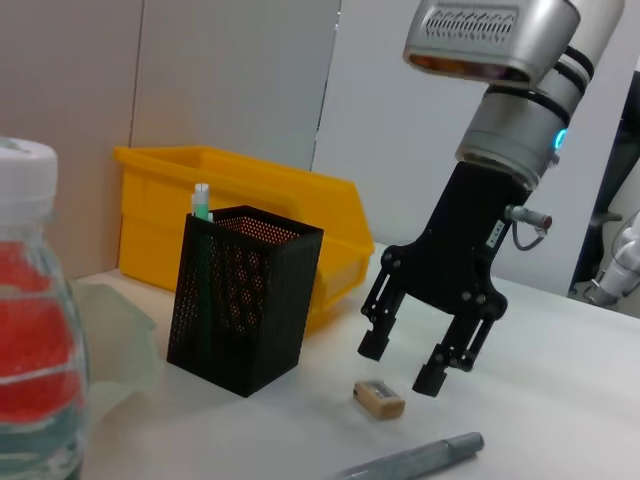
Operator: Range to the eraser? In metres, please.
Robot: 0.412
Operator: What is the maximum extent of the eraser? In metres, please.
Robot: 0.035
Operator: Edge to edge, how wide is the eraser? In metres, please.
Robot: 0.022
